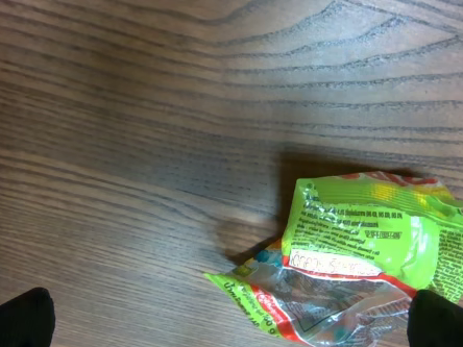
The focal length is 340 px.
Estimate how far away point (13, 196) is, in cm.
22.7
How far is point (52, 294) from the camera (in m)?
0.26
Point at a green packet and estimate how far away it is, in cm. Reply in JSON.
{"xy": [379, 243], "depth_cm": 16.2}
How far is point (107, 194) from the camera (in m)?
0.22
